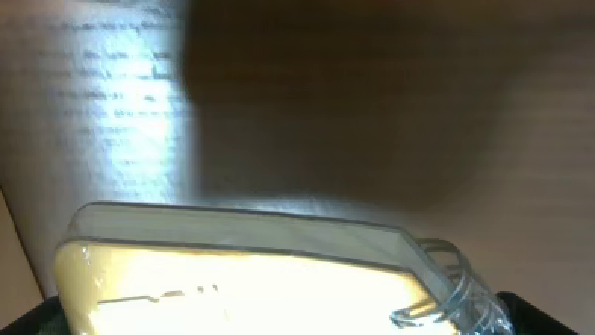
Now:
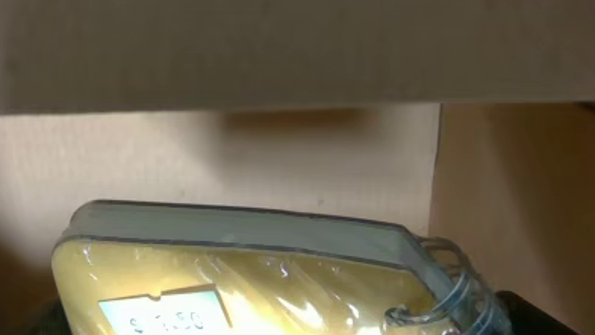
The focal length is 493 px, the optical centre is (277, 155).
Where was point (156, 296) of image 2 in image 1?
moved
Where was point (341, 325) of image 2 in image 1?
moved
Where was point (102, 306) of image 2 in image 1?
moved
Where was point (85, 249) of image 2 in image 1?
moved
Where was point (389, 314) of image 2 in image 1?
moved
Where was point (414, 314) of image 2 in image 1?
moved
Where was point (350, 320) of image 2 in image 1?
moved
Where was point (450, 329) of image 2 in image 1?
moved
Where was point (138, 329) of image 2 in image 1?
moved
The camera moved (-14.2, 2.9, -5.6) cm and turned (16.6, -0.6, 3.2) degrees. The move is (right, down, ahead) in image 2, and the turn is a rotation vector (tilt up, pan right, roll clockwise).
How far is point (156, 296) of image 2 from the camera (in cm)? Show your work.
In image 1: it moved, so can't triangulate
Estimated depth ≈ 8.1 cm
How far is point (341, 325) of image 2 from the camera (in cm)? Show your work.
In image 1: it moved, so can't triangulate
Estimated depth ≈ 8.0 cm
